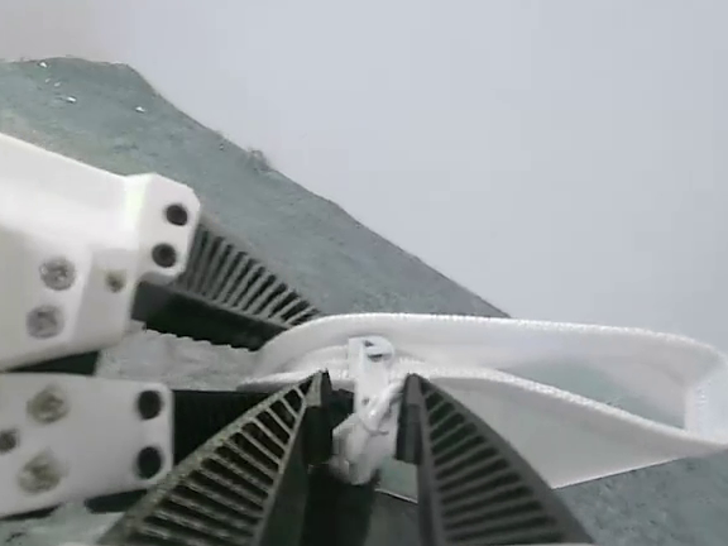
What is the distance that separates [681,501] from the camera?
356mm

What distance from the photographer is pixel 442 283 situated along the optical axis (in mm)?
503

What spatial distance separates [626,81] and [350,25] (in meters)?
0.25

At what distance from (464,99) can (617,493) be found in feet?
1.07

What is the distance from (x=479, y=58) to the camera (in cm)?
47.3

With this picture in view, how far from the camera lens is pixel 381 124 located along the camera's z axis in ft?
1.77

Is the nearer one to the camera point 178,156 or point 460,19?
point 460,19

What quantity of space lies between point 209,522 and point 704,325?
0.44 m

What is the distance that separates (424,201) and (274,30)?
0.23 metres

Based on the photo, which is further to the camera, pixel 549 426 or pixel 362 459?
pixel 549 426

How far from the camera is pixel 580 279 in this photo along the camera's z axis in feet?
1.55

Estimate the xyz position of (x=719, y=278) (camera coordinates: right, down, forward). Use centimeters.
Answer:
(26.1, 0.4, 41.2)

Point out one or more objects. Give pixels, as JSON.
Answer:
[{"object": "pouch", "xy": [571, 387]}]

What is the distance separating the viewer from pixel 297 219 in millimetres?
525

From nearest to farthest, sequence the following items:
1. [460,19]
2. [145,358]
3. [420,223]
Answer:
1. [145,358]
2. [460,19]
3. [420,223]

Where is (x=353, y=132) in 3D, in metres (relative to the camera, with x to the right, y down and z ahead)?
(-0.010, -0.139, 0.560)

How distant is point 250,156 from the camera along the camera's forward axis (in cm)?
61.6

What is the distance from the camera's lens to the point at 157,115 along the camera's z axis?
0.62 metres
